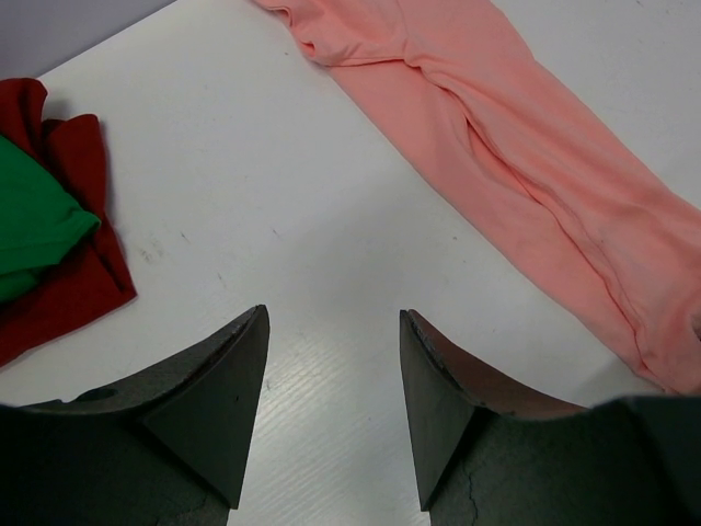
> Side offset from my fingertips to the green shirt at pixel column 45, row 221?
left by 248 millimetres
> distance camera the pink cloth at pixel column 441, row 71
416 millimetres
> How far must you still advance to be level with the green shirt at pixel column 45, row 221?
167 millimetres
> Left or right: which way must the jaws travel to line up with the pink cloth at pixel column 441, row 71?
right
